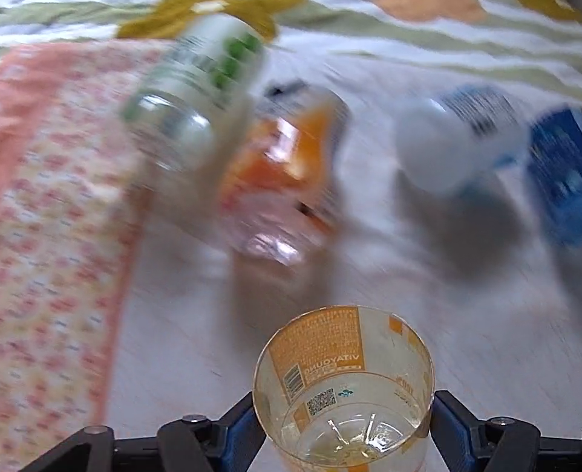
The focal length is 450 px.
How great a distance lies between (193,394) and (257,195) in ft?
0.330

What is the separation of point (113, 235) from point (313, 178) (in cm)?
12.1

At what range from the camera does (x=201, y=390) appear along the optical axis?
21.0 cm

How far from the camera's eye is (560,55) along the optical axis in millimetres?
664

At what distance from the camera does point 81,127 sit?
0.288 metres

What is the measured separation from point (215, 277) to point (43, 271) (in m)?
0.103

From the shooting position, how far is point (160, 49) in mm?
335

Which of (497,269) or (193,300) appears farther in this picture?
(497,269)

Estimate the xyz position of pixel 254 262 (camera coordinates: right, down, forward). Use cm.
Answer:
(-2.0, 1.4, 24.7)

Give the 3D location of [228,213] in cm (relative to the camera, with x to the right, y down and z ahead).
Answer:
(-2.9, -1.1, 21.3)

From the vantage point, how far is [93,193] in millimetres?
261

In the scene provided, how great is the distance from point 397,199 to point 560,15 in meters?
0.898

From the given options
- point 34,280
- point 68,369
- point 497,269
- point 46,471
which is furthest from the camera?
point 497,269

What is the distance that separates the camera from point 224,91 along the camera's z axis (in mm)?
246

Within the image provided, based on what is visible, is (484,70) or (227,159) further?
(484,70)

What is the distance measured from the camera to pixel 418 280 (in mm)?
250

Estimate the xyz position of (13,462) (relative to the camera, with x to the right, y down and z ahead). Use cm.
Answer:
(-15.0, 10.9, 18.0)

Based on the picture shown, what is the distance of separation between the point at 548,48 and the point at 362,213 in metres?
0.688

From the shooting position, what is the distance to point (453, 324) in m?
0.238

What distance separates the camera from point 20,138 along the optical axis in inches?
11.09

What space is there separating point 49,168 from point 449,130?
0.821ft

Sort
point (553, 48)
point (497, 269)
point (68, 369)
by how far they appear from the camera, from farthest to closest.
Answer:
point (553, 48), point (497, 269), point (68, 369)

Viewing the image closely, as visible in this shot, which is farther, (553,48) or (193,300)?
(553,48)
